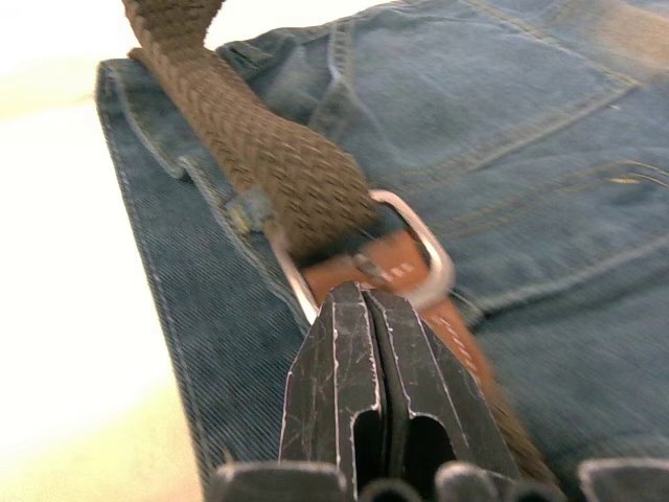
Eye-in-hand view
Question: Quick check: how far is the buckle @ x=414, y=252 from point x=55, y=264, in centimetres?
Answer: around 13.6 cm

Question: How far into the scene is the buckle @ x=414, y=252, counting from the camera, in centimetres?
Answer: around 12.8 cm

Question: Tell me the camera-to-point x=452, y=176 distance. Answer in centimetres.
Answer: around 17.7 cm

